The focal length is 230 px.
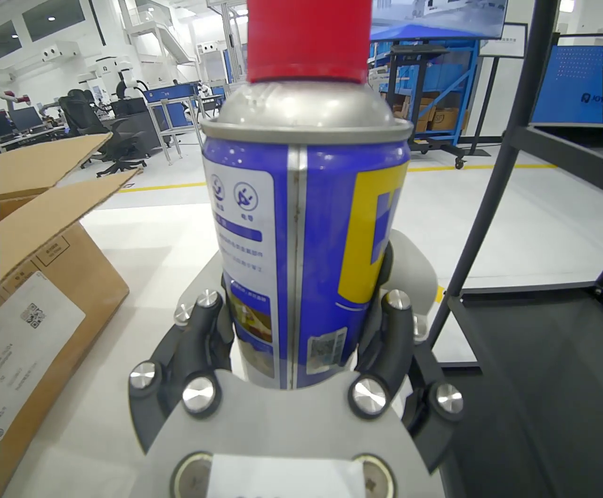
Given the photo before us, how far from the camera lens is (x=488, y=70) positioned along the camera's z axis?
207.7 cm

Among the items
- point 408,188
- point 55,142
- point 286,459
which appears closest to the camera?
point 286,459

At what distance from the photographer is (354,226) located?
66 millimetres

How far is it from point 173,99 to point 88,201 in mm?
3398

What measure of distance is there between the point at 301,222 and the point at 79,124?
159.53 inches

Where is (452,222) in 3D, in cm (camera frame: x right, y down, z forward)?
(105.1, -13.3, 138.1)

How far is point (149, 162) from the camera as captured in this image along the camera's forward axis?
11.339 feet

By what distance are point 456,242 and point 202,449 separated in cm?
154.3

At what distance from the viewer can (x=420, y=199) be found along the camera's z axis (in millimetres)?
1645

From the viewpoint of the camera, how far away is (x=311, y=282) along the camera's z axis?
73 mm

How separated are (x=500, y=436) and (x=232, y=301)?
0.859 m

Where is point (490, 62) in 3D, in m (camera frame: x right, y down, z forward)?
(2.078, -1.842, 2.019)

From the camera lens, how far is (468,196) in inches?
63.25

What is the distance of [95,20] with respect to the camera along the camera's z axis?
156.02 inches

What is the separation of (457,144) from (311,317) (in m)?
3.484

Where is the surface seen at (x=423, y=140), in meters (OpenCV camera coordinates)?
(1.458, -1.103, 2.325)

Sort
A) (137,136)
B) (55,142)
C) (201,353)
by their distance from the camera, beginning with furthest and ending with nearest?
(137,136) > (55,142) > (201,353)

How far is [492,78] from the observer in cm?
199.7

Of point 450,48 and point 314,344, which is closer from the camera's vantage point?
point 314,344

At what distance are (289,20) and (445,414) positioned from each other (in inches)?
4.57

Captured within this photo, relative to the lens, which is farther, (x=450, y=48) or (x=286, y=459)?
(x=450, y=48)

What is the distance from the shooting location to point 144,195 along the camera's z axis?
2350 mm
